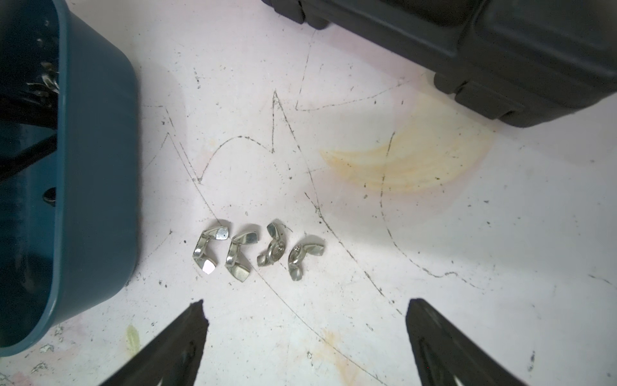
gripper tip distance to the black case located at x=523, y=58 (inches): 6
